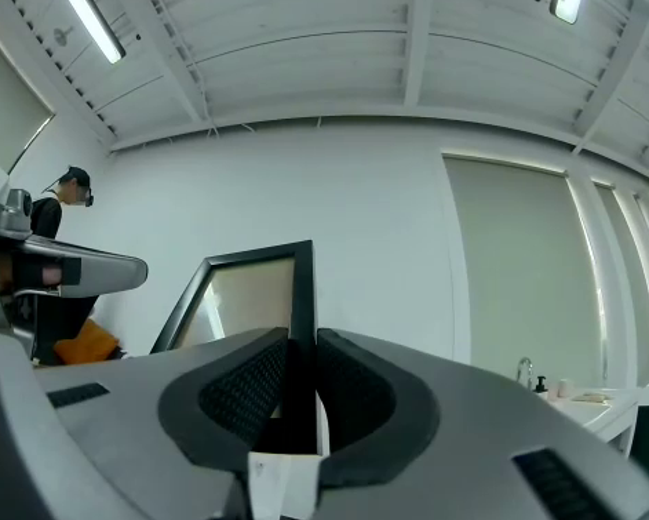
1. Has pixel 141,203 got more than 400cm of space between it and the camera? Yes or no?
No.
